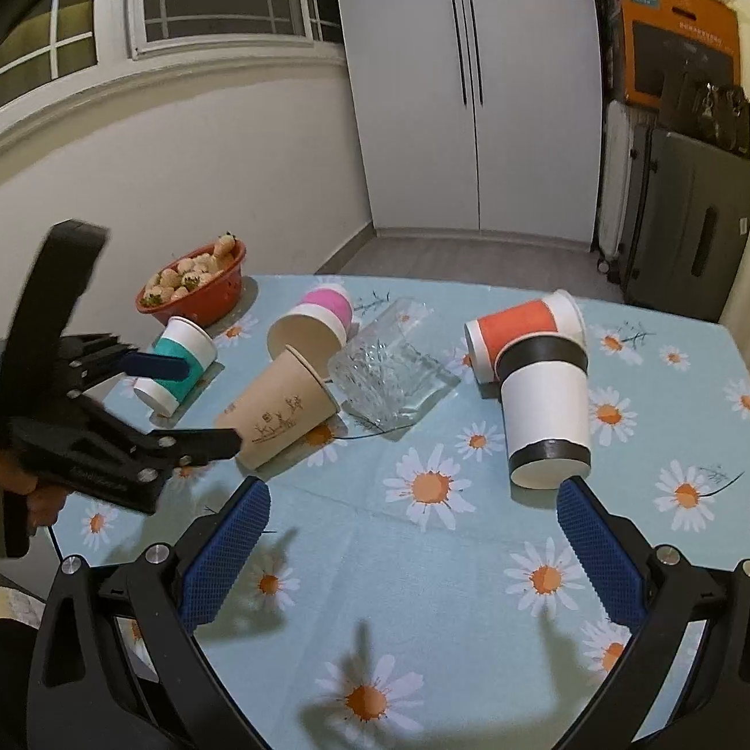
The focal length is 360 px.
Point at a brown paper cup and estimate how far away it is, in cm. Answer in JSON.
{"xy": [287, 402], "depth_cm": 24.8}
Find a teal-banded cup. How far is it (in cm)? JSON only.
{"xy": [182, 340], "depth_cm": 31.5}
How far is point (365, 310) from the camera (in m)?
0.411
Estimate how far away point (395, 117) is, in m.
1.149
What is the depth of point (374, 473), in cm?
25.9
